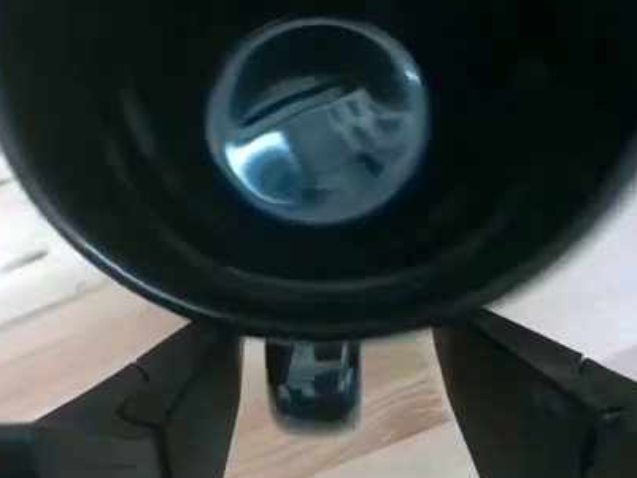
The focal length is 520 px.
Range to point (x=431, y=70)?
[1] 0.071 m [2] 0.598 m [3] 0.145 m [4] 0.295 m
[3] 0.145 m
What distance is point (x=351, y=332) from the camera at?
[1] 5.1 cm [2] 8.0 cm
[2] 8.0 cm
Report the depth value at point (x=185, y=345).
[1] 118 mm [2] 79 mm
[2] 79 mm
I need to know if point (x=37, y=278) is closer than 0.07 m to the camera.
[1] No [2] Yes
[1] No
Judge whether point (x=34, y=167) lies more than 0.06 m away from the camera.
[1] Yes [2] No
[1] Yes
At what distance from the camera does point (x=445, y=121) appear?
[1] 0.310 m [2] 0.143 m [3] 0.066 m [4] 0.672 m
[2] 0.143 m
